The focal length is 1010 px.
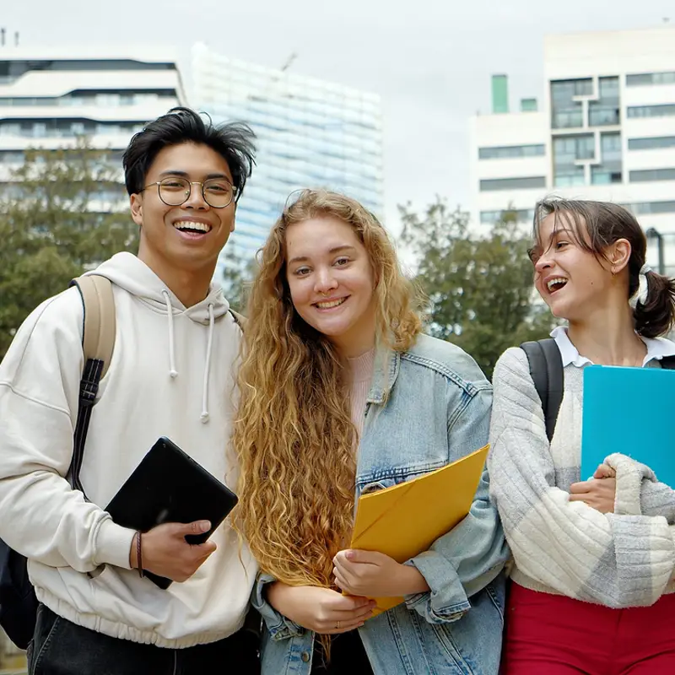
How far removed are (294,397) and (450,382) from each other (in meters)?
0.53

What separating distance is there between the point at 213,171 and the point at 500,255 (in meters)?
19.1

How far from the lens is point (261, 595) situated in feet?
10.2

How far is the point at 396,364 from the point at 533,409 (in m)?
0.47

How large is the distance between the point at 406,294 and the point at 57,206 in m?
20.6

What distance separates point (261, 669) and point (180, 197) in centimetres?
158

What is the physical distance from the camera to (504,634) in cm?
306

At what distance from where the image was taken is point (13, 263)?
21062 millimetres

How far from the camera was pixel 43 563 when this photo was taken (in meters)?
2.97

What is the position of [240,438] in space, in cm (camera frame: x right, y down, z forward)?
(-31, 33, 325)

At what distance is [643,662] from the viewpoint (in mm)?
2852

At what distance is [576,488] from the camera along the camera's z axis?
288cm

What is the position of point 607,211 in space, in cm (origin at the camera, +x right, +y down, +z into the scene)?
(86, -40, 321)

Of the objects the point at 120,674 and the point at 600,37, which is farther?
the point at 600,37

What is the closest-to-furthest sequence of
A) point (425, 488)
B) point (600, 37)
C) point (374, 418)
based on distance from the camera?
point (425, 488)
point (374, 418)
point (600, 37)

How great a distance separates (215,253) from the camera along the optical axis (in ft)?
11.6

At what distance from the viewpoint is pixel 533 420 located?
9.93ft

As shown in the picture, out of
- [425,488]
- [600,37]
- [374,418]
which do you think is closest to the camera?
[425,488]

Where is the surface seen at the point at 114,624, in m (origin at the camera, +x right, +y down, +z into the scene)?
(-0.66, 0.85, 2.97)

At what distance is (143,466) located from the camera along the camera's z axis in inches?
110

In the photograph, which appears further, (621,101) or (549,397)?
(621,101)

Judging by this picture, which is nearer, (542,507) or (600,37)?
(542,507)

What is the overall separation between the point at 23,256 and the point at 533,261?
64.4ft
